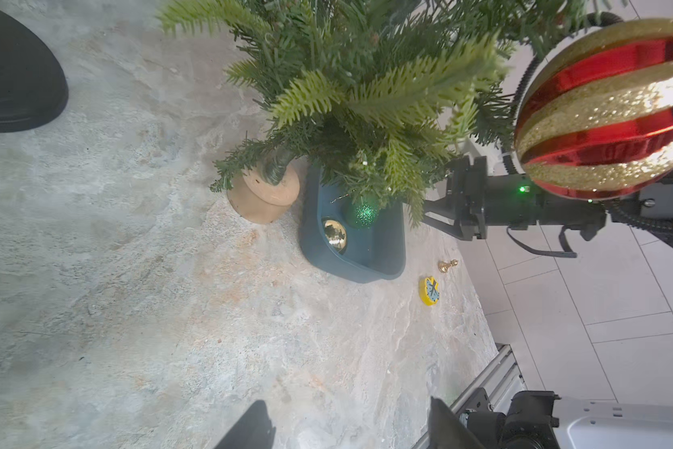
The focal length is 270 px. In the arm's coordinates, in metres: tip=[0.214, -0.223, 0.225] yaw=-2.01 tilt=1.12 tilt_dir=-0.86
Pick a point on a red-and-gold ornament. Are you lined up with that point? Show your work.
Red-and-gold ornament: at (620, 105)
Where the gripper would land if lowered straight down: (196, 408)
Gap right in the image ≈ 0.088 m
Gap up in the image ≈ 0.122 m
Image right, in the arm's axes = (cos(yaw), sin(yaw)) = (cos(-2.01), sin(-2.01)) = (-0.425, -0.905)
Image up, in the arm's axes = (-sin(yaw), cos(yaw)) = (0.905, -0.425)
Move = gap right * image right + gap up * image up = 0.088 * (-0.425, -0.905) + 0.122 * (0.905, -0.425) = (0.073, -0.131) m
Goal = tip + move = (0.214, -0.223) + (0.073, -0.131) = (0.287, -0.354) m
Distance to move = sqrt(0.073^2 + (-0.131)^2) = 0.150 m
Lined up (within 0.02 m)? 0.150 >= 0.02, so no
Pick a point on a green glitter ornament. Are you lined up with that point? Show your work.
Green glitter ornament: at (357, 219)
Where the gripper would land if lowered straight down: (196, 408)
Gap right in the image ≈ 0.171 m
Gap up in the image ≈ 0.253 m
Image right, in the arm's axes = (cos(yaw), sin(yaw)) = (cos(-2.01), sin(-2.01)) = (-0.425, -0.905)
Image up, in the arm's axes = (-sin(yaw), cos(yaw)) = (0.905, -0.425)
Move = gap right * image right + gap up * image up = 0.171 * (-0.425, -0.905) + 0.253 * (0.905, -0.425) = (0.156, -0.262) m
Goal = tip + move = (0.214, -0.223) + (0.156, -0.262) = (0.370, -0.485) m
Distance to move = sqrt(0.156^2 + (-0.262)^2) = 0.305 m
Lined up (within 0.02 m)? 0.305 >= 0.02, so no
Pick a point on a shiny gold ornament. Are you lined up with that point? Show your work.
Shiny gold ornament: at (333, 226)
Where the gripper would land if lowered straight down: (196, 408)
Gap right in the image ≈ 0.126 m
Gap up in the image ≈ 0.223 m
Image right, in the arm's axes = (cos(yaw), sin(yaw)) = (cos(-2.01), sin(-2.01)) = (-0.425, -0.905)
Image up, in the arm's axes = (-sin(yaw), cos(yaw)) = (0.905, -0.425)
Move = gap right * image right + gap up * image up = 0.126 * (-0.425, -0.905) + 0.223 * (0.905, -0.425) = (0.148, -0.209) m
Goal = tip + move = (0.214, -0.223) + (0.148, -0.209) = (0.362, -0.432) m
Distance to move = sqrt(0.148^2 + (-0.209)^2) = 0.256 m
Lined up (within 0.02 m)? 0.256 >= 0.02, so no
